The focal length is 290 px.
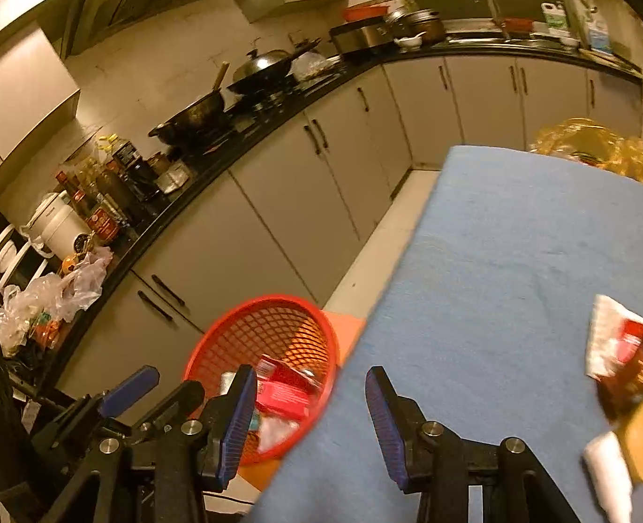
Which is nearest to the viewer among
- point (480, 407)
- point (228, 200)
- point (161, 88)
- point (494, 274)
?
point (480, 407)

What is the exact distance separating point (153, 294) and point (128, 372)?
235mm

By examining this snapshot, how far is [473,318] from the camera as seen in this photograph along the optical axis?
240 mm

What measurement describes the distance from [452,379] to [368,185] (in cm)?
128.1

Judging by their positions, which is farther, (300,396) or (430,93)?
(430,93)

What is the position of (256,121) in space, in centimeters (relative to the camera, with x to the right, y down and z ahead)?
(-22.0, -50.0, 91.5)

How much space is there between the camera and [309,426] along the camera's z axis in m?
0.219

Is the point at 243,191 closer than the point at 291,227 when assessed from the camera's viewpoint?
Yes

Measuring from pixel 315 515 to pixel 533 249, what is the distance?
1.124 feet

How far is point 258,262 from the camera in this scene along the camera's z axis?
943mm

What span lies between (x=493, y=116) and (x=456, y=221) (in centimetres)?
133.5

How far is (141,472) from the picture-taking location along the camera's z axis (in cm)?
5.3

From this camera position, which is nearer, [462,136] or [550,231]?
[550,231]

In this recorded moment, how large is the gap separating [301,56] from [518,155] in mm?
1402

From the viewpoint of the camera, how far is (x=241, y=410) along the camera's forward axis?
0.281 ft

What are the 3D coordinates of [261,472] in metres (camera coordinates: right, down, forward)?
(-0.093, 0.327, 0.356)

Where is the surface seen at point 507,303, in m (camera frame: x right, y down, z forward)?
(0.181, 0.035, 0.234)

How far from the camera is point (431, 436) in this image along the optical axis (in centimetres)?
6.8

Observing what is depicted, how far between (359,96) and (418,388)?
1.342m

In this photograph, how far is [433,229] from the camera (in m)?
0.337

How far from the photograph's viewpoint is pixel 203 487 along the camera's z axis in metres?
0.054

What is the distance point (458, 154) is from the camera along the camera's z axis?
0.432 m

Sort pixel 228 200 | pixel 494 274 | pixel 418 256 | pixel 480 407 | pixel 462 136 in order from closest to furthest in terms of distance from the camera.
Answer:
pixel 480 407 → pixel 494 274 → pixel 418 256 → pixel 228 200 → pixel 462 136
